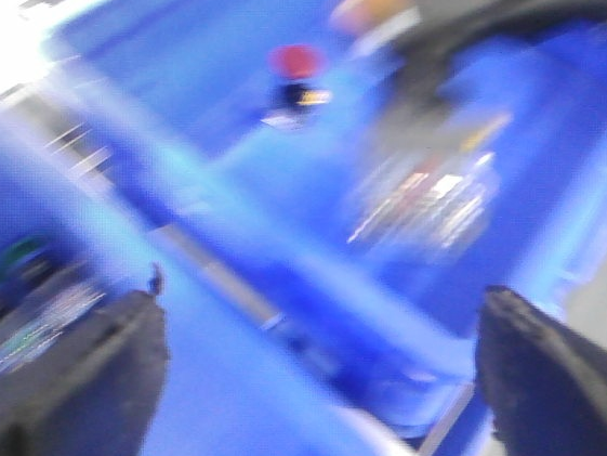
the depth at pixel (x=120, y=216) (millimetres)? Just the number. 252
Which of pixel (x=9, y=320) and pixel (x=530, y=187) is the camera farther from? pixel (x=530, y=187)
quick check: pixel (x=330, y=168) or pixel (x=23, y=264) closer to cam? pixel (x=23, y=264)
